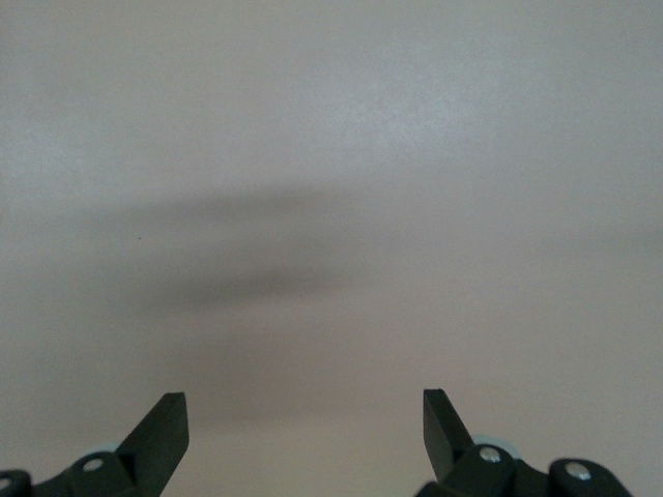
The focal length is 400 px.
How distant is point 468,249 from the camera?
502 millimetres

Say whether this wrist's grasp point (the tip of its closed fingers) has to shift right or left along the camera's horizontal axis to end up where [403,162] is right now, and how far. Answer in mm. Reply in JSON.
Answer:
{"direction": "right", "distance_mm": 94}

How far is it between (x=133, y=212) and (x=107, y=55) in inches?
7.16

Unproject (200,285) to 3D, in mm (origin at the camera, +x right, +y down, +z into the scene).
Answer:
(-172, 45, 517)

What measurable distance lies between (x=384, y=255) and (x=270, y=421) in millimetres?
284

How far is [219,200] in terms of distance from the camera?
49.2cm

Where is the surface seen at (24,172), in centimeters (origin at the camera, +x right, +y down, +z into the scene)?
(-37.9, -9.5, 48.6)

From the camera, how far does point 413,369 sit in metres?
0.538

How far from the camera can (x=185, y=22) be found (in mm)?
446

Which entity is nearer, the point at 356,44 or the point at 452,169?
the point at 356,44

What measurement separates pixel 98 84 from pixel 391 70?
1.112 ft

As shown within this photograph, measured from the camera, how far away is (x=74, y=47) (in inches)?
17.84

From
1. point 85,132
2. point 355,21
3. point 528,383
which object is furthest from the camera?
point 528,383

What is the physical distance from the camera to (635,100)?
45.9 cm

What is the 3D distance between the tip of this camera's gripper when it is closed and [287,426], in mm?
440

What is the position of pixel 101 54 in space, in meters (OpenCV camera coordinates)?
(-0.267, -0.224, 0.455)

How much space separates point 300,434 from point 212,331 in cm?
19.2

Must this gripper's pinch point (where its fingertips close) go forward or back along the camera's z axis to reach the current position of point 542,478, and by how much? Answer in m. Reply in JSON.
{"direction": "back", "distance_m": 0.063}

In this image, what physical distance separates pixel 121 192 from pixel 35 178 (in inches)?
4.19

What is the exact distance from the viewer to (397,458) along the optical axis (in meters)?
0.568

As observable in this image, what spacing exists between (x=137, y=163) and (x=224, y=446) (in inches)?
15.89

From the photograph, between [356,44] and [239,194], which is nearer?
[356,44]

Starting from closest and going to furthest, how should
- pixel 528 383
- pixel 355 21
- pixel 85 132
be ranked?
1. pixel 355 21
2. pixel 85 132
3. pixel 528 383

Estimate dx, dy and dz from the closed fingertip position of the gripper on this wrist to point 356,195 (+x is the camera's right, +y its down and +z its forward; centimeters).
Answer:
(3.8, -12.7, 32.4)

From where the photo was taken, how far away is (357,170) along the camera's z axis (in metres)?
0.481

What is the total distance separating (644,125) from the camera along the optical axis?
1.526ft

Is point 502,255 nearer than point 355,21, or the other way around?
point 355,21
